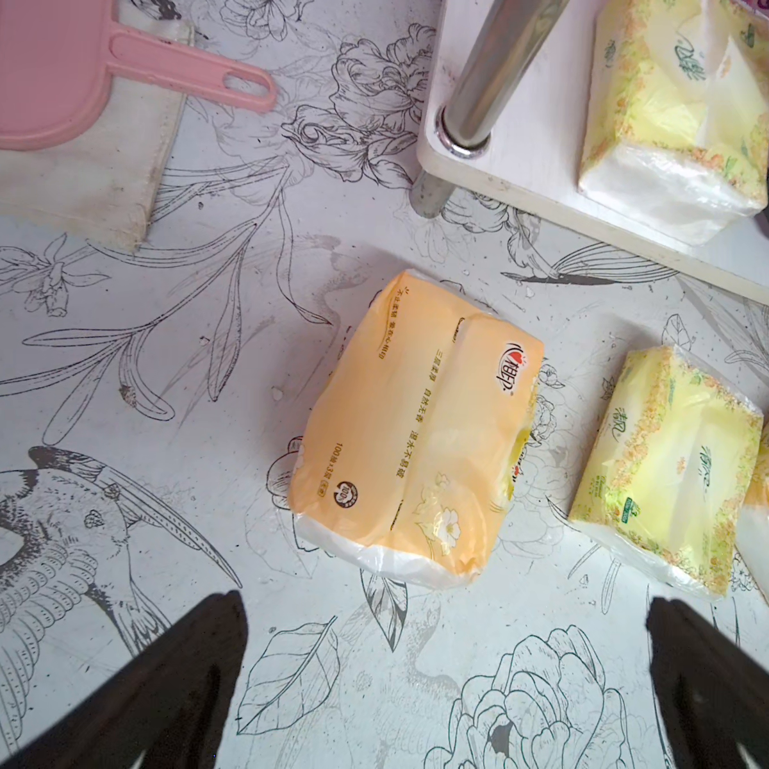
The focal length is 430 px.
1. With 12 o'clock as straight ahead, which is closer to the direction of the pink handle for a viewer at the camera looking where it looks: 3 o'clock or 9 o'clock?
9 o'clock
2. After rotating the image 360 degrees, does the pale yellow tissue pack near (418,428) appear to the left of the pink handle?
No
